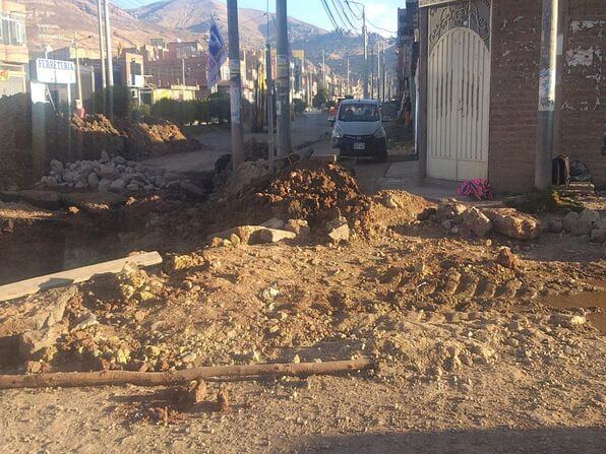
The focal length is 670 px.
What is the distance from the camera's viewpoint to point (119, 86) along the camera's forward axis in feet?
111

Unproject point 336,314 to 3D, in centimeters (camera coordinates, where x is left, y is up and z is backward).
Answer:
(-30, -78, -595)

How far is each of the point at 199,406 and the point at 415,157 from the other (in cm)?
1711

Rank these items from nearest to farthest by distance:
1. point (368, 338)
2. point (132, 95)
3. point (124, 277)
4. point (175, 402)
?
point (175, 402), point (368, 338), point (124, 277), point (132, 95)

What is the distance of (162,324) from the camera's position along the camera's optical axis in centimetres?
560

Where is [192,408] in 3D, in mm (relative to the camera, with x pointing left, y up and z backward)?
(690, -1143, -4267)

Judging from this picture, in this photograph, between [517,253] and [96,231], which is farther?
[96,231]

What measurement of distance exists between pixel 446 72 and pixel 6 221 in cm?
863

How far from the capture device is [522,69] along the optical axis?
11327mm

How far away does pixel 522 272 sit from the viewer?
708 cm

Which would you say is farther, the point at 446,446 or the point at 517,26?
the point at 517,26

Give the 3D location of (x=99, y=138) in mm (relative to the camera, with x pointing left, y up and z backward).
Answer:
(6872, 2993, -23047)

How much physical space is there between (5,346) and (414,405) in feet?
10.3

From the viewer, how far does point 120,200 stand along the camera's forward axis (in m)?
15.3

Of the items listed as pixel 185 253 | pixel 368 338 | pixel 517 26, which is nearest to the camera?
pixel 368 338

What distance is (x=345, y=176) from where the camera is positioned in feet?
35.6

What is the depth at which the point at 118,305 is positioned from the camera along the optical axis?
607 centimetres

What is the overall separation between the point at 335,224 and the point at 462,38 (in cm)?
562

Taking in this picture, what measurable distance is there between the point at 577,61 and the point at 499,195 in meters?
2.65

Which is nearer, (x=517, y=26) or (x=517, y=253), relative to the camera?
(x=517, y=253)

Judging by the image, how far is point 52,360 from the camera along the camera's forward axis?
16.7 ft

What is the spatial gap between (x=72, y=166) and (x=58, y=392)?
1505 cm

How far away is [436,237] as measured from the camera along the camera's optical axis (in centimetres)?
877
